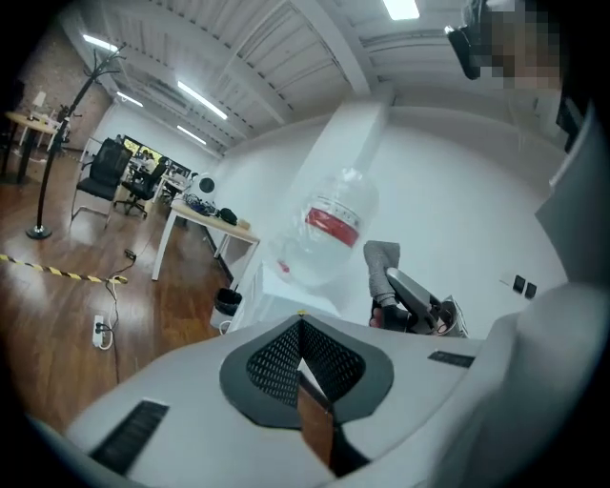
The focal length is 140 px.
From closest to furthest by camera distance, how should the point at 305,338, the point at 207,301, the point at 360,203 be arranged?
the point at 305,338 → the point at 360,203 → the point at 207,301

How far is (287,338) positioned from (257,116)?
3851 millimetres

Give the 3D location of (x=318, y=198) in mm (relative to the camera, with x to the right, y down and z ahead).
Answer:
(50, -142, 448)

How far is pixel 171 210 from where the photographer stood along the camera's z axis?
2.985ft

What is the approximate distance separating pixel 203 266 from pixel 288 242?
1850 mm

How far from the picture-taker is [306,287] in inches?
19.24

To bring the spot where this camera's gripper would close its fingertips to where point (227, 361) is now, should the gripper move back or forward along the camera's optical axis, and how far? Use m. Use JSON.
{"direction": "back", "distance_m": 0.061}

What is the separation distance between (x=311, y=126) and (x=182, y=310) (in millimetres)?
2695

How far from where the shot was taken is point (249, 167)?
251.1cm

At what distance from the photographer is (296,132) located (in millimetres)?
1952

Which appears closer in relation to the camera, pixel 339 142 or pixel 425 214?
pixel 425 214

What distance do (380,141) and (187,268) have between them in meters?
2.500

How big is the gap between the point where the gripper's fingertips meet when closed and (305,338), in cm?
2.4

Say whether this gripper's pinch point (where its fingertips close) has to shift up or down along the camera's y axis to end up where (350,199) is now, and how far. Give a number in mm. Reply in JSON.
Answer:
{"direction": "up", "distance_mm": 192}

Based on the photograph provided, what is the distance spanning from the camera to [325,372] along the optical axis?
7.1 cm

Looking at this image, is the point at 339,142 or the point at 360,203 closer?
the point at 360,203

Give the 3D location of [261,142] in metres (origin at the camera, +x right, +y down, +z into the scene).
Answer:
(-0.876, -2.114, 2.601)

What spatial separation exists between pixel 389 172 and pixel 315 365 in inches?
50.67

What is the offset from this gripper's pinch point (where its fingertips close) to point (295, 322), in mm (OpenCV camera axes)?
(-13, 3, -17)

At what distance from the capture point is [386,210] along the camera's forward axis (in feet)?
3.040

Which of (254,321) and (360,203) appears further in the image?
(360,203)

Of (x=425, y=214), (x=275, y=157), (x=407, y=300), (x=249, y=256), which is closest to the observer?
(x=407, y=300)

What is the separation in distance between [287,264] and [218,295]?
932mm

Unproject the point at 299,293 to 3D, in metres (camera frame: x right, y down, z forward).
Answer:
(-0.012, 0.168, 0.463)

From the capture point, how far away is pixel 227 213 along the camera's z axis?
1.477m

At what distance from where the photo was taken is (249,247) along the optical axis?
1.648 meters

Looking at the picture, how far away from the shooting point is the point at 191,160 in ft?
10.939
